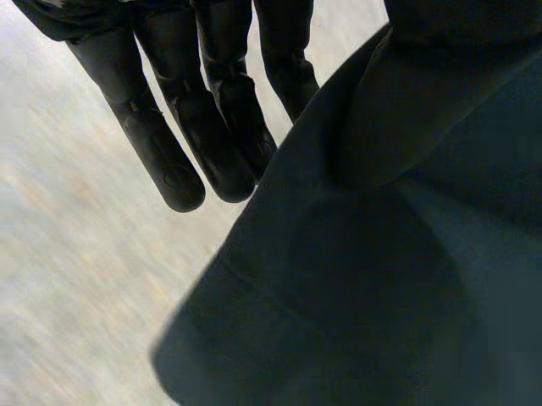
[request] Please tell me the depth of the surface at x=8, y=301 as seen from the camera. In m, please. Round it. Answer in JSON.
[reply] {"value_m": 0.49}
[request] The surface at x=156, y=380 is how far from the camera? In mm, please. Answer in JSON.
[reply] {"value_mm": 543}
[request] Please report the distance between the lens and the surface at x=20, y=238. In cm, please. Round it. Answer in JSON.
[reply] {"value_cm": 50}
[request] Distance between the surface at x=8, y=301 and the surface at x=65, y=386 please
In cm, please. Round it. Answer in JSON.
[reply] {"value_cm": 15}
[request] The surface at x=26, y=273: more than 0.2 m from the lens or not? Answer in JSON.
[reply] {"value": true}
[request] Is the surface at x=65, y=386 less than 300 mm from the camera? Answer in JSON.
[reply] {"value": false}
